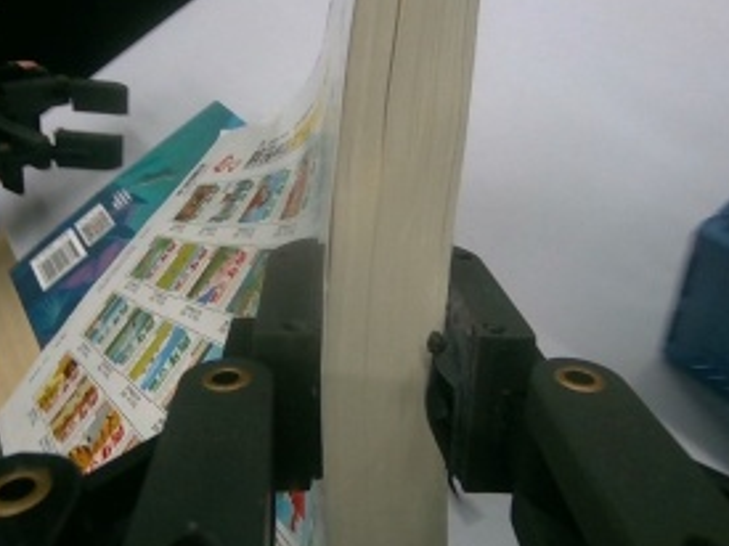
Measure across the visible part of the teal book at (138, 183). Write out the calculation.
Physical span ≈ 16.4 cm
Edges: (25, 310), (207, 106)
Span in the image = √((207 − 25)² + (310 − 106)²) = 273 px
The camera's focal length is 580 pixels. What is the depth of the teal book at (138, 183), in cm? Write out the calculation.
Distance from the camera = focal length × physical span / span in the image = 580 × 16.4 / 273 = 34.8 cm
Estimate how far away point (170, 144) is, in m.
0.361
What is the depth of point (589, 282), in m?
0.264
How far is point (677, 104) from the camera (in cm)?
30.2
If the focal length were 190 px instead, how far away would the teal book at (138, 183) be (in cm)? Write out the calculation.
Distance from the camera = focal length × physical span / span in the image = 190 × 16.4 / 273 = 11.4 cm
